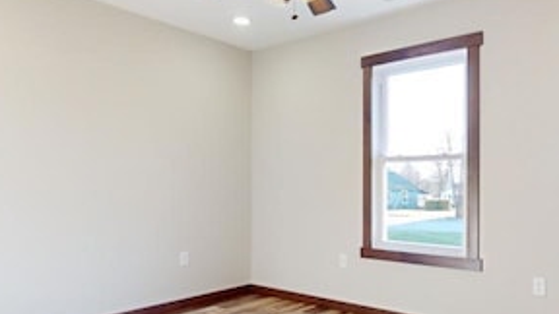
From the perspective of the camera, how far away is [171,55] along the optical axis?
15.3 ft

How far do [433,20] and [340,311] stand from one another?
2637 mm

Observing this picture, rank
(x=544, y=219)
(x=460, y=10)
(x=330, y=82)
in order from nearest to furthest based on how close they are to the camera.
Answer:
(x=544, y=219)
(x=460, y=10)
(x=330, y=82)

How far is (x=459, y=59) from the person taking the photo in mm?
3577

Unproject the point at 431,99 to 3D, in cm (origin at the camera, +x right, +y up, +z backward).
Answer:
(130, 47, -379)

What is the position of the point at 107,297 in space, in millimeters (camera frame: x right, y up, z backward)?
(-1366, -1200, -4084)

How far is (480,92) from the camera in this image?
10.9ft

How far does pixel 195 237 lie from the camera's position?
4.70 metres

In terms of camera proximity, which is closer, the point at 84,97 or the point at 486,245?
the point at 486,245

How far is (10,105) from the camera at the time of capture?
378cm

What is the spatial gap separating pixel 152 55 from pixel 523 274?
3.60m

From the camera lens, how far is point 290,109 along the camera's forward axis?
15.8 feet

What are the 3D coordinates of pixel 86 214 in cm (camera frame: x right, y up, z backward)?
(-147, -50, -406)

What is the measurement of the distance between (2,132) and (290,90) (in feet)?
7.66

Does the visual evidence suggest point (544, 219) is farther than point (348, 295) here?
No

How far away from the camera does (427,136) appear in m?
3.77

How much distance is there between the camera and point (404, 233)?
3909 mm

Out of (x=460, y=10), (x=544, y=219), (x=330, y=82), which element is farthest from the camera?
(x=330, y=82)

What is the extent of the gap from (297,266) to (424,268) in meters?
1.45

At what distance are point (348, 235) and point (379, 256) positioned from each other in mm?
397

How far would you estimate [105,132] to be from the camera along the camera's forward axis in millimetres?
4211

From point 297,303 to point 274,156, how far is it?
5.02 feet
